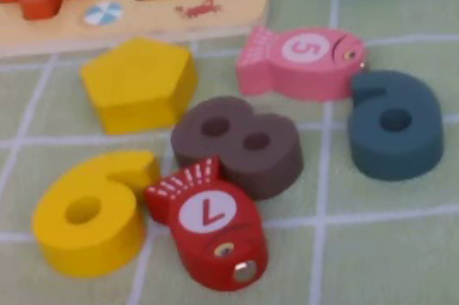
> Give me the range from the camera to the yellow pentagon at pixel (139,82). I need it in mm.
316 mm.
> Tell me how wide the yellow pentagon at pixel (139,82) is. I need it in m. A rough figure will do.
0.03 m.
